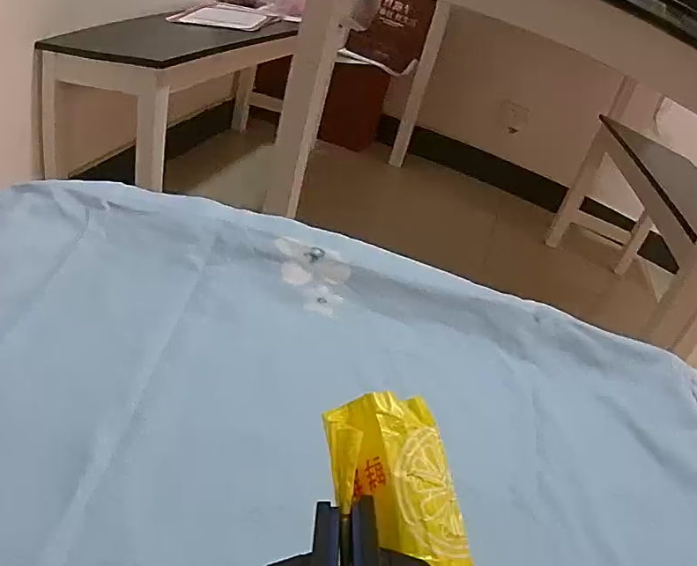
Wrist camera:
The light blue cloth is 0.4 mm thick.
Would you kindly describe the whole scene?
A dark gripper is at a yellow wrapper over a light blue cloth with a white floral decoration. Beyond the cloth are pale-framed furniture with dark tops, a shiny tiled floor and a light wall with a dark baseboard. Some papers and dark red items are in the background.
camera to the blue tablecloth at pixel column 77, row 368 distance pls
23.7cm from the camera.
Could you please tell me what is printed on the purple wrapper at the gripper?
The wrapper is yellow, not purple; it shows a citrus slice and red characters.
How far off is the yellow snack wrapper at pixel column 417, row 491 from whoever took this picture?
Roughly 12.0cm from the viewpoint.
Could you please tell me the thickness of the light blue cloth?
0.4 mm
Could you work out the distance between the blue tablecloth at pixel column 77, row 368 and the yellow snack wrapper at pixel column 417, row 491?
Close to 18.9cm.
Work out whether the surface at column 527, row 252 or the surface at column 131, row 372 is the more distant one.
Looks like the surface at column 527, row 252.
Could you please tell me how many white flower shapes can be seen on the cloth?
Two flower shapes.
